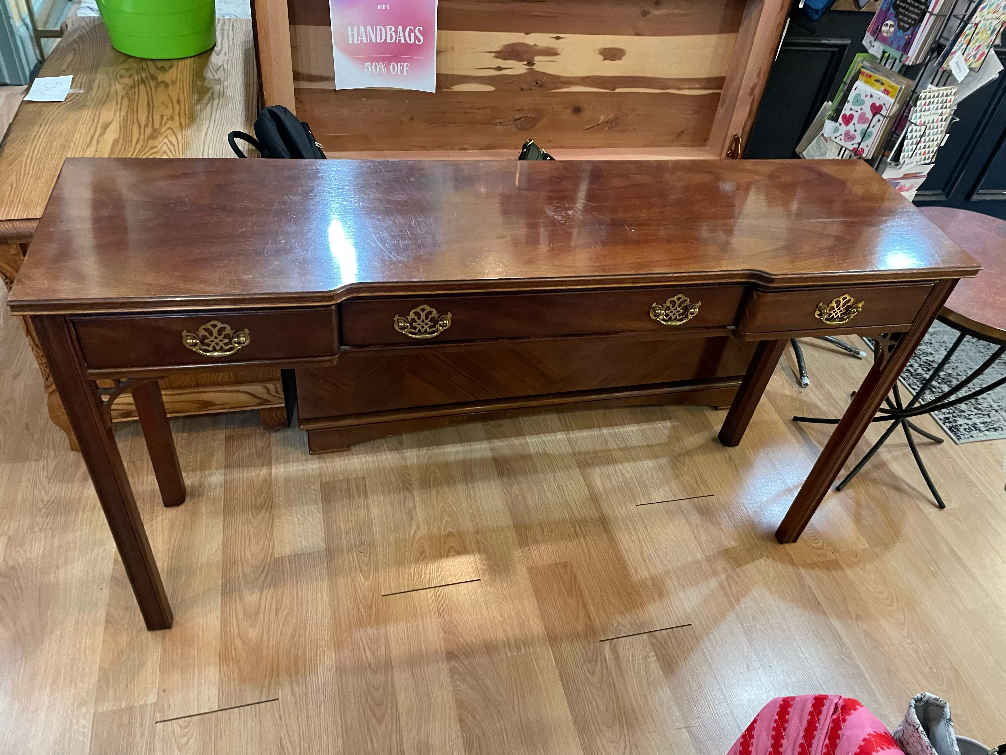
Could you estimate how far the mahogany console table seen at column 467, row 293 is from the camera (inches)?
62.3 in
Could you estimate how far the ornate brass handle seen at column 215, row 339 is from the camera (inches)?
59.8 in
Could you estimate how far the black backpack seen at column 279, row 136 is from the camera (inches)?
76.3 in
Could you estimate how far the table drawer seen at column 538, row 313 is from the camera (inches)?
64.4 in
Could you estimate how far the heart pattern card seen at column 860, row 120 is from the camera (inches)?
93.2 in
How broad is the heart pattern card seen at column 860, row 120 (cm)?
10.3 cm
